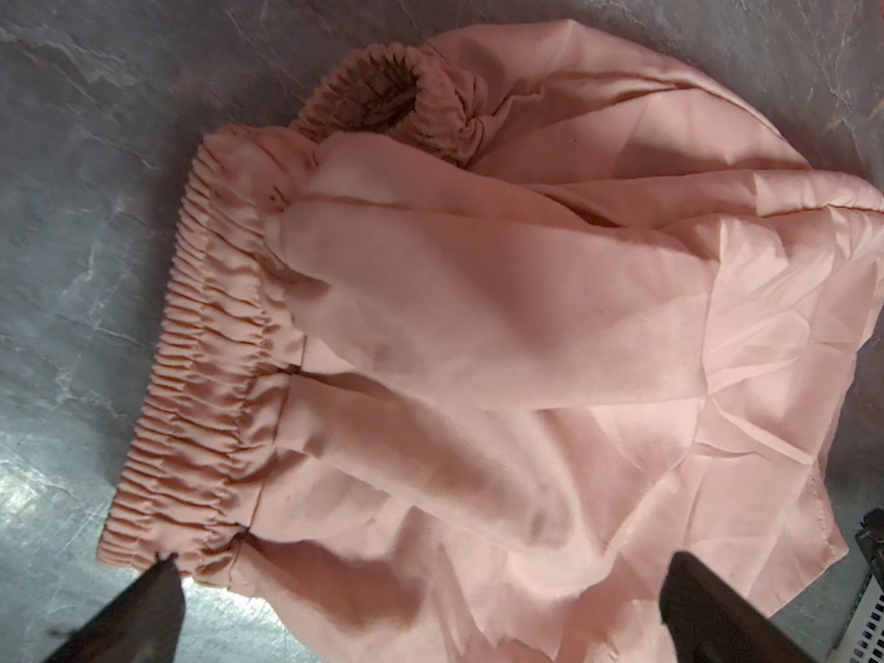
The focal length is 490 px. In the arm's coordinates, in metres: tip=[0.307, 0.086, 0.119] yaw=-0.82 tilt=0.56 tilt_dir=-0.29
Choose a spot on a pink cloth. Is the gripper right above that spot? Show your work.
Pink cloth: pixel (431, 461)
Where the gripper would land: (319, 447)
Offset right in the picture ≈ 0.033 m
Offset up in the picture ≈ -0.006 m
Picture right, in the arm's axes = (cos(yaw), sin(yaw)) = (cos(-0.82), sin(-0.82)) = (0.682, -0.731)
Picture up, in the arm's axes = (-sin(yaw), cos(yaw)) = (0.731, 0.682)
Move = offset right × picture right + offset up × picture up = 0.033 × (0.682, -0.731) + (-0.006) × (0.731, 0.682) = (0.018, -0.028) m
New position = tip + move = (0.307, 0.086) + (0.018, -0.028) = (0.325, 0.058) m
Length of the move = √(0.018² + (-0.028)²) = 0.033 m
Lined up (within 0.02 m)? 0.033 ≥ 0.02, so no
